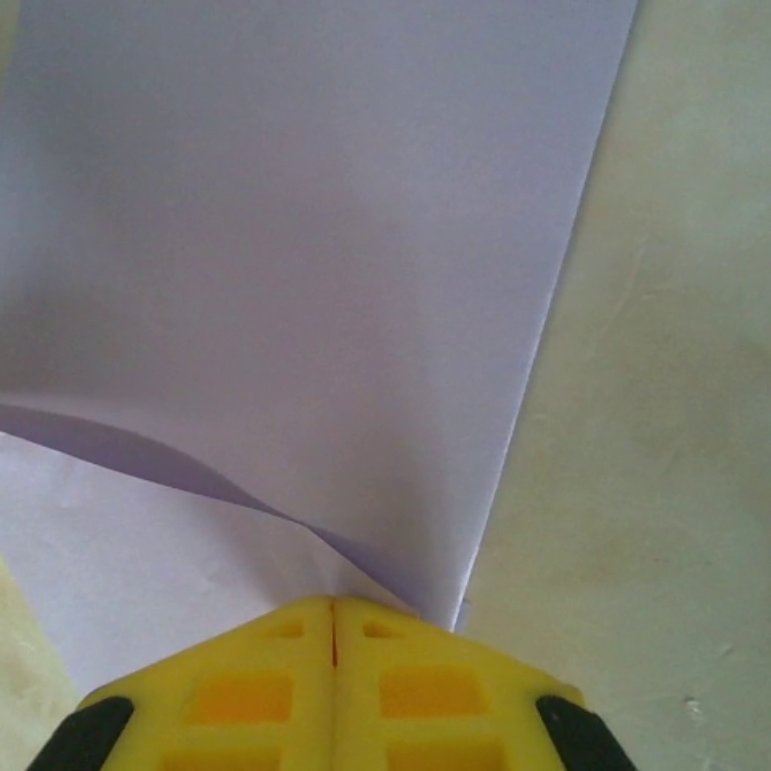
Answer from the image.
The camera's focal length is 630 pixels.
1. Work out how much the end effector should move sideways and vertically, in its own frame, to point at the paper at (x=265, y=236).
1.0 centimetres left, then 5.2 centimetres up
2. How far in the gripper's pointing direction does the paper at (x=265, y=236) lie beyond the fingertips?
2.5 centimetres
